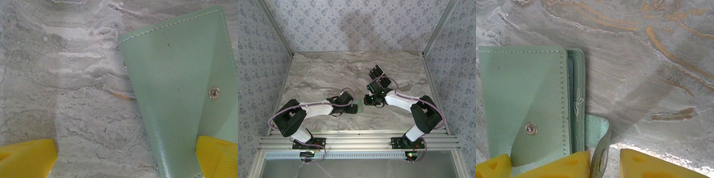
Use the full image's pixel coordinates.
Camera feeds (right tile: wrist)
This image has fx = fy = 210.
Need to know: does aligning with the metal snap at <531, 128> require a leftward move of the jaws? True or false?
true

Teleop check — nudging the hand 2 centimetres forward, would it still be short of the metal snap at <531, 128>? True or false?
true

